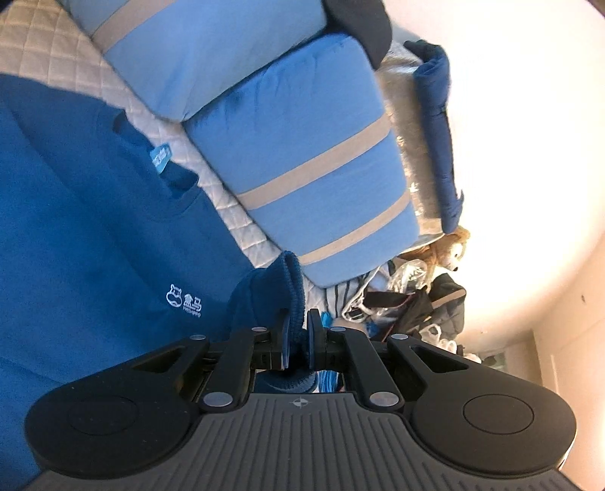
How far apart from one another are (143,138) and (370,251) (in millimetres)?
557

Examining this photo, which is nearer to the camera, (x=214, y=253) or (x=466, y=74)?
(x=214, y=253)

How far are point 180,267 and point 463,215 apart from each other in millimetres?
1074

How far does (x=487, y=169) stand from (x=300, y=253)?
756 millimetres

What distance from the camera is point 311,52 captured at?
34.5 centimetres

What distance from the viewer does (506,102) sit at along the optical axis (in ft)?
1.973

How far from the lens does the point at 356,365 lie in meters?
0.076

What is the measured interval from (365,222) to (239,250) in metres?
0.286

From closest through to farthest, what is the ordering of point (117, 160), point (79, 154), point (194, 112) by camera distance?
point (79, 154) < point (117, 160) < point (194, 112)

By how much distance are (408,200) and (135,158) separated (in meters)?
0.565

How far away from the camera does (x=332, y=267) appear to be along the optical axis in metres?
0.696

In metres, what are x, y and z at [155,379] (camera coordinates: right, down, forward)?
(-0.039, 0.034, 0.063)

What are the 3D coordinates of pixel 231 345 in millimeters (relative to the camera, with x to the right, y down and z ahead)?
(-23, 31, 88)

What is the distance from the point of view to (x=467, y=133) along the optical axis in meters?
0.718

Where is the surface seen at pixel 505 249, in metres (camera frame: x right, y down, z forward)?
(1.085, -0.019, 1.200)

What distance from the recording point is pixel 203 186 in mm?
426

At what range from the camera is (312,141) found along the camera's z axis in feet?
1.430

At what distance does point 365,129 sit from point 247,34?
256 mm

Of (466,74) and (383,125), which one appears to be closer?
(383,125)

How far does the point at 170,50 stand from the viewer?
0.261 metres

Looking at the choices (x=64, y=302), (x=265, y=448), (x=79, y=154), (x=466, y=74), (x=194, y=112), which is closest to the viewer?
(x=265, y=448)

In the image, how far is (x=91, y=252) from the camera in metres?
0.207

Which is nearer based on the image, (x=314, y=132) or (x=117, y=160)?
(x=117, y=160)
